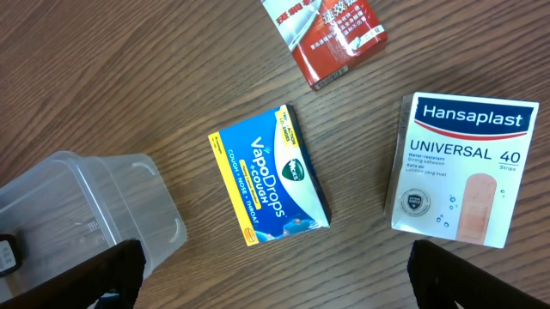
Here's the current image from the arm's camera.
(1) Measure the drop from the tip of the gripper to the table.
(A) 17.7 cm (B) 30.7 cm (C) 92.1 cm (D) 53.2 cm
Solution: A
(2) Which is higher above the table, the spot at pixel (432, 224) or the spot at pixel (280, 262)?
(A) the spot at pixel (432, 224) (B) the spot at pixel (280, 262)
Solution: A
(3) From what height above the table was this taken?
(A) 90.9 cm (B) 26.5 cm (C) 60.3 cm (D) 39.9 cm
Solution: B
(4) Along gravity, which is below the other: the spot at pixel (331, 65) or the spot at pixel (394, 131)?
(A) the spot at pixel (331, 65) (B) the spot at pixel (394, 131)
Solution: B
